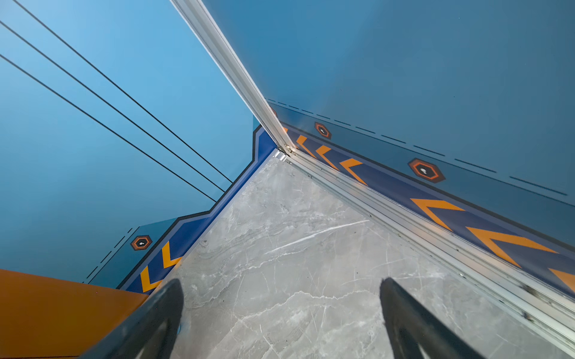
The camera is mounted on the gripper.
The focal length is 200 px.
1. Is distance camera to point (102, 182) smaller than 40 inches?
Yes
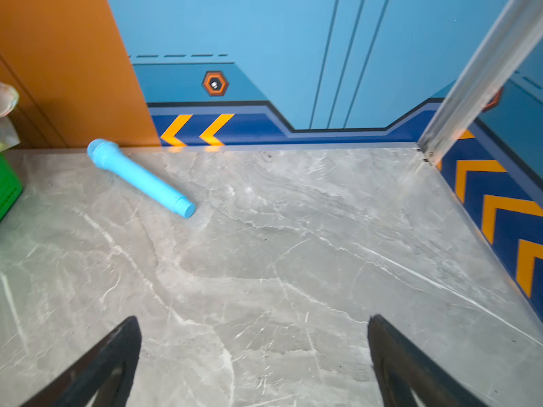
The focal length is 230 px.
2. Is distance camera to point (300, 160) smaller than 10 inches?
No
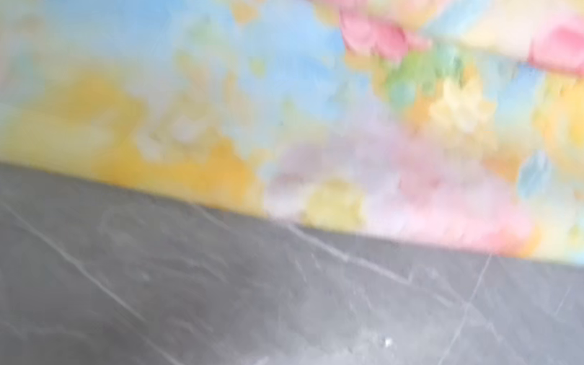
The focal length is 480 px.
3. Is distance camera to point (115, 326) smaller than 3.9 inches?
No
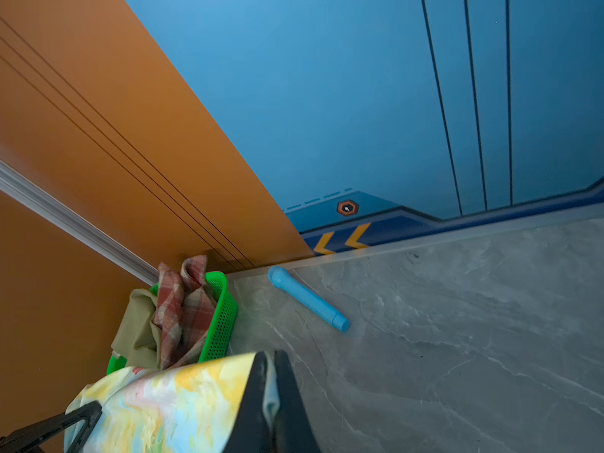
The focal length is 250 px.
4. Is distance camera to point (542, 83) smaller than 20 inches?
Yes
